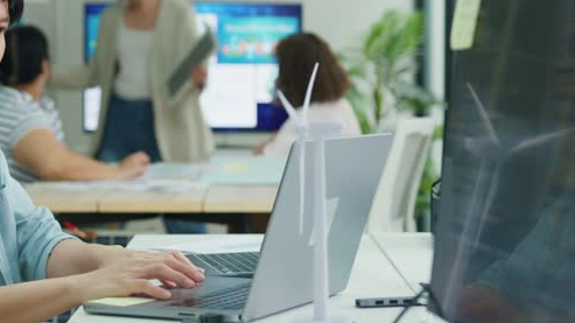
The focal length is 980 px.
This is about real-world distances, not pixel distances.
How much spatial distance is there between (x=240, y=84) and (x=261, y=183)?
3.13 metres

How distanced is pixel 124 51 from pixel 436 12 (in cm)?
243

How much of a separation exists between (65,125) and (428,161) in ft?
9.05

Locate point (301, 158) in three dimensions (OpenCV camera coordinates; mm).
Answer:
(18, -5, 1266)

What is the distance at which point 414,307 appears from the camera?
152cm

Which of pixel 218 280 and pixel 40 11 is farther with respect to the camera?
pixel 40 11

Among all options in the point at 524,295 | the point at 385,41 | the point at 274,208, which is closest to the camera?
the point at 524,295

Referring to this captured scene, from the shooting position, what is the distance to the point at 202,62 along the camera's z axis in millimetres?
4312

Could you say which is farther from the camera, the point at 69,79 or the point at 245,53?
the point at 245,53

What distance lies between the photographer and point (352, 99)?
616 cm

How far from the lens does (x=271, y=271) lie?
1.37 metres

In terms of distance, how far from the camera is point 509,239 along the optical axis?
0.97 meters

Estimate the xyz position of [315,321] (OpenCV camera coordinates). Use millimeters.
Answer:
(35, 201, 1242)

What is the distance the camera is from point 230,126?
6.26 m

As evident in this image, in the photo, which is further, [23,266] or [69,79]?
[69,79]

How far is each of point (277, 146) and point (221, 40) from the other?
2.31 metres

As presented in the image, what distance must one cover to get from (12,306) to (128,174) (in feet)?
6.64

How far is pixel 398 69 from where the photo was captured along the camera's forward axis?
20.3 ft

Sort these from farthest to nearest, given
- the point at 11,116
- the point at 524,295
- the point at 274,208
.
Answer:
1. the point at 11,116
2. the point at 274,208
3. the point at 524,295

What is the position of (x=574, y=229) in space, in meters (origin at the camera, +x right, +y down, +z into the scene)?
(0.24, 0.06, 0.85)

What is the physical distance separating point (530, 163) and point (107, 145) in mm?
4077

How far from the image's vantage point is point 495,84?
1023 mm

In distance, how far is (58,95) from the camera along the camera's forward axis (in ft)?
22.3
